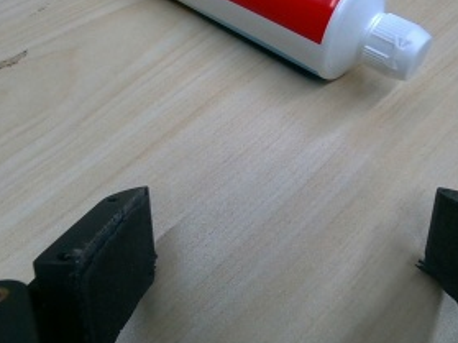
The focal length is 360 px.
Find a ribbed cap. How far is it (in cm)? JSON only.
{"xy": [396, 41], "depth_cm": 11.6}
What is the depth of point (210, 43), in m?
0.149
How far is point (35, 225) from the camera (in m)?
0.111
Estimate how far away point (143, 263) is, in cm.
8.4
